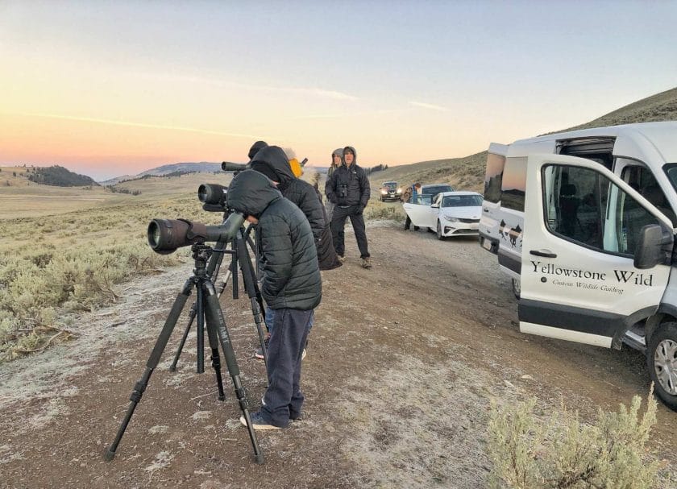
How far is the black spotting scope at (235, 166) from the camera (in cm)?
455.9
